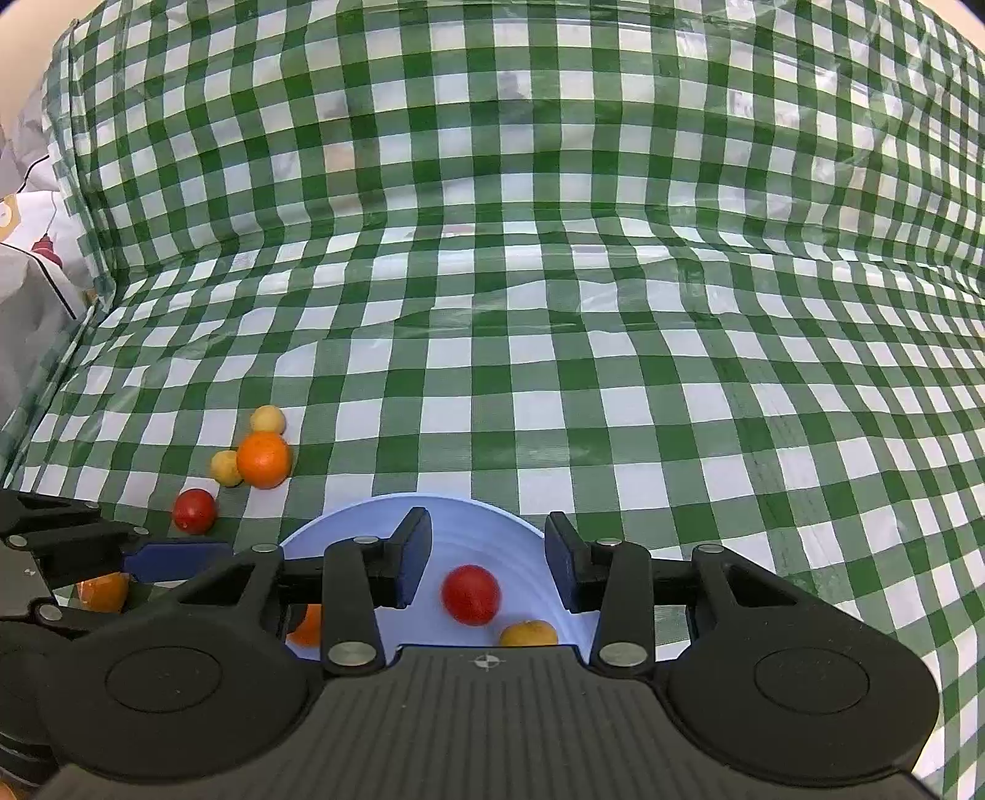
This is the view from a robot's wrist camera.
1. Let's figure out how wide the tomato at pixel <470, 594> is. (Unit: cm)
3.3
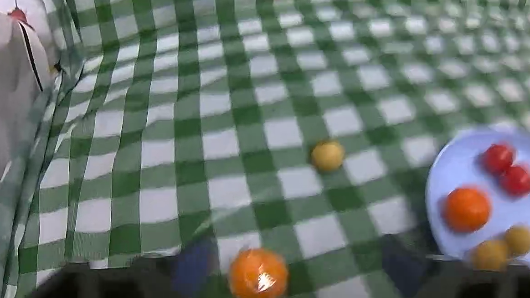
2. Let's figure out how wide the small yellowish fruit at pixel <327, 155> is. (Unit: cm)
3.1
